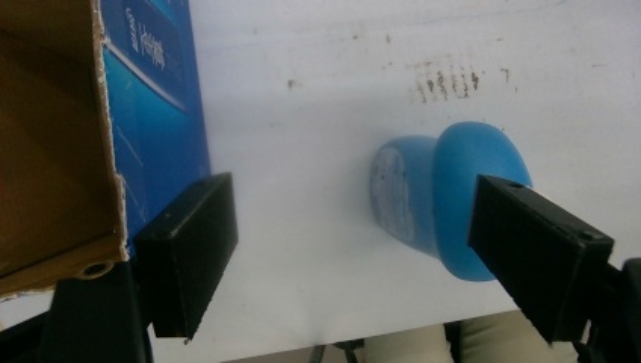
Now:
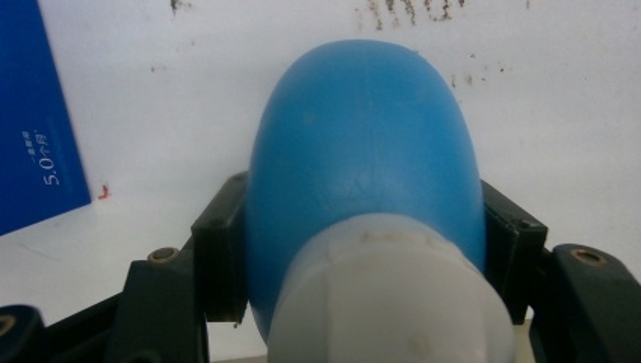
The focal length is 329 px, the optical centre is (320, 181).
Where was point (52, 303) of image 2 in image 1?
hidden
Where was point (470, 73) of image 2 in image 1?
hidden
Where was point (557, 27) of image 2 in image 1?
[535, 103]
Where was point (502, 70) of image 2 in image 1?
[503, 129]
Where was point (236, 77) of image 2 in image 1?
[329, 132]
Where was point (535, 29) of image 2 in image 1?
[522, 104]
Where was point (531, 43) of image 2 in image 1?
[520, 112]
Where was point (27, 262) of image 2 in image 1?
hidden
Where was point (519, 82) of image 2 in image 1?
[514, 137]
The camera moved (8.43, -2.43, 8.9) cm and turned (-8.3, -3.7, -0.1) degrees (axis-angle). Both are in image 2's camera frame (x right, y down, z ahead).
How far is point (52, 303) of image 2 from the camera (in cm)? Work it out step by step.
In image 1: hidden, so can't triangulate
Depth ~ 24.6 cm
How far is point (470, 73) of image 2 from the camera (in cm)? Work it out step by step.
In image 1: hidden, so can't triangulate
Depth ~ 21.6 cm
